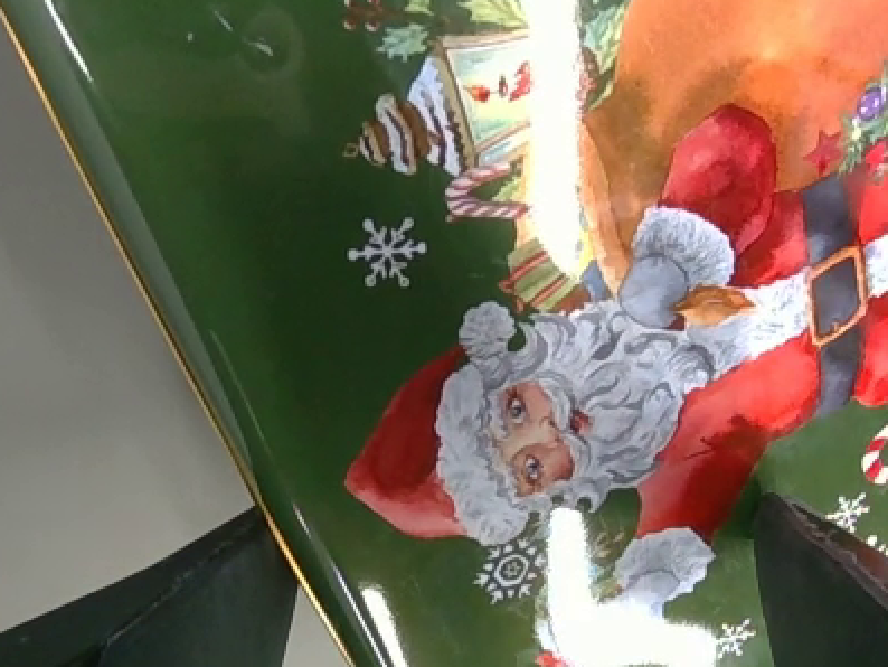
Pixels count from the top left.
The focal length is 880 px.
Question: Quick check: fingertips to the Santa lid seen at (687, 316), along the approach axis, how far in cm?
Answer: 0.7 cm.

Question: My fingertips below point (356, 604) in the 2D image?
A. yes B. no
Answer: B

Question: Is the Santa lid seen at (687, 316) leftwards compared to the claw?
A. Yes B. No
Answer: B

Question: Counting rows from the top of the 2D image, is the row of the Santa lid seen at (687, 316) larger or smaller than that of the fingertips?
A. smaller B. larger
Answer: A

